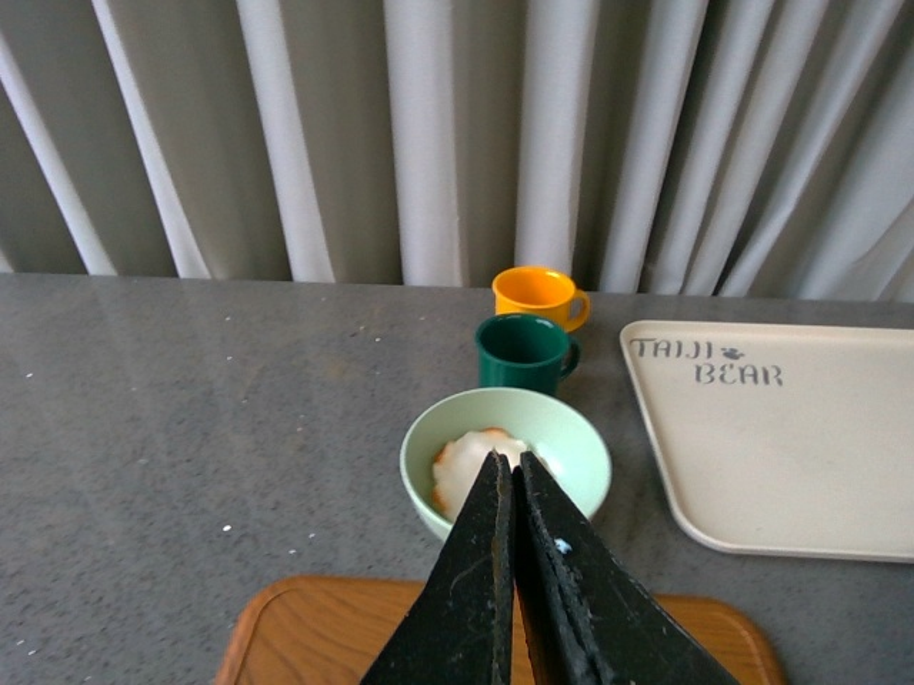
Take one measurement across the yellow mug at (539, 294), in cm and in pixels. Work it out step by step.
Real size ≈ 9.9 cm
Edges: (493, 283), (589, 306)
Size in pixels = √((589 − 493)² + (306 − 283)²) = 99 px
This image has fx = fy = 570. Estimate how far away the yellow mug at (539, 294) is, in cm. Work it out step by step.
Distance = focal length × real size / size in pixels = 570 × 9.9 / 99 = 57.0 cm
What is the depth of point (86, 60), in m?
0.551
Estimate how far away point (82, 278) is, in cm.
67.8
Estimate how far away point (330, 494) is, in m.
0.402
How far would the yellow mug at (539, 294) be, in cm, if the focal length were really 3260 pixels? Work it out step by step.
Distance = focal length × real size / size in pixels = 3260 × 9.9 / 99 = 326.0 cm
